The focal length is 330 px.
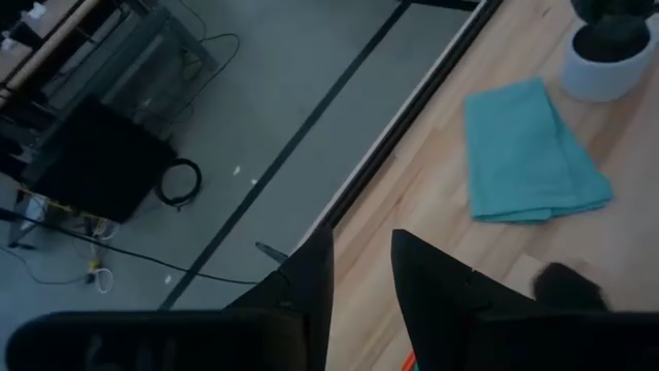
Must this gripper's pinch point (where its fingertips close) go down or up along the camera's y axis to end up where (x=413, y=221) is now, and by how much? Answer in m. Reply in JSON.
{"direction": "down", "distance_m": 0.031}

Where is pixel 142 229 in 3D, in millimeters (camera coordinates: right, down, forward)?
(-1180, 254, 2065)

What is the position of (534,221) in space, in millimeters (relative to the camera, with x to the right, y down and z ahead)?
(272, 43, 442)

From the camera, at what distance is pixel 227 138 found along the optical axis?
6.953 ft

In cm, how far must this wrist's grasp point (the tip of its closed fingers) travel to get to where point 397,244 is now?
1.6

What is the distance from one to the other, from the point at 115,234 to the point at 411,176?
7.376 ft

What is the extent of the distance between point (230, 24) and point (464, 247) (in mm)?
2906

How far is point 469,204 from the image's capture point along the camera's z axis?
490 millimetres

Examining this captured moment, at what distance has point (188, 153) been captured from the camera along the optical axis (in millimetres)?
2209

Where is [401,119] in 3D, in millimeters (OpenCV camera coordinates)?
(123, -123, 592)

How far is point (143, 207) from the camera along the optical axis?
215.4 centimetres

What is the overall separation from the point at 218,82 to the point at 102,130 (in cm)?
86.1

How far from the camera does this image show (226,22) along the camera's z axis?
2.81 m

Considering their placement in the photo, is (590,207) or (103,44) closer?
(590,207)

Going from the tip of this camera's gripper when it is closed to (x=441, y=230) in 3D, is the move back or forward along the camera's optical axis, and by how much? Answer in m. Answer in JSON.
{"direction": "forward", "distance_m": 0.382}

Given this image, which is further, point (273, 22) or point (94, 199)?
point (273, 22)

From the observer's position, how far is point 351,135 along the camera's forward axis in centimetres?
173.6

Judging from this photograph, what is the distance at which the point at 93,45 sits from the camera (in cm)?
215.8

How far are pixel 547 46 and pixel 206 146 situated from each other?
2.00 metres

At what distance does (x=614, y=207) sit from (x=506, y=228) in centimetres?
12.7

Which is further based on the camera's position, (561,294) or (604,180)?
(604,180)

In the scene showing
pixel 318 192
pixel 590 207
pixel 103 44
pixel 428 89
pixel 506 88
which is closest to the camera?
pixel 590 207

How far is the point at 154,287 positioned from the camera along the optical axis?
5.893ft

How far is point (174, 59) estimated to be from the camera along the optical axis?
8.676 feet

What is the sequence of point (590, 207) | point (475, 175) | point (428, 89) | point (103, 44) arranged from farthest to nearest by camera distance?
point (103, 44), point (428, 89), point (475, 175), point (590, 207)

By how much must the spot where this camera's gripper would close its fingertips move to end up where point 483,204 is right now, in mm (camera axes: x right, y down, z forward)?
(205, 4, 362)

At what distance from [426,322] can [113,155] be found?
7.576ft
